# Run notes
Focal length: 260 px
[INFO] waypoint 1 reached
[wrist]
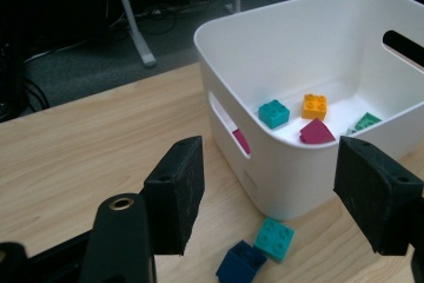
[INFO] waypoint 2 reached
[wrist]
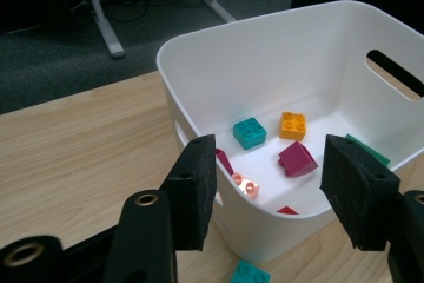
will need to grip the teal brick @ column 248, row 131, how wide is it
approx. 3.7 cm
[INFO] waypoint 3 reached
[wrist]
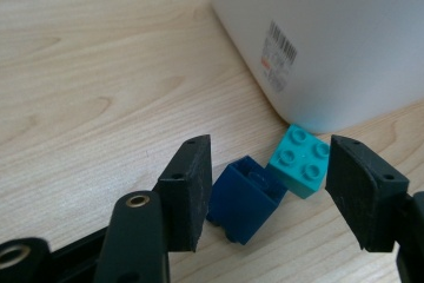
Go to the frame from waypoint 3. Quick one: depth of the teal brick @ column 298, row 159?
approx. 14.8 cm
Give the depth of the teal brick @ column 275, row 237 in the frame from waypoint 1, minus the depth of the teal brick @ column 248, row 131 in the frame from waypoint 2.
-6.6 cm
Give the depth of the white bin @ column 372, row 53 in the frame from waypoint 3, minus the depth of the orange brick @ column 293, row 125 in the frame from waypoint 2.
-23.5 cm
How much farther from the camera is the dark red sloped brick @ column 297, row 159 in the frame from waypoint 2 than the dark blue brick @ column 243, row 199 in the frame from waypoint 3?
17.3 cm
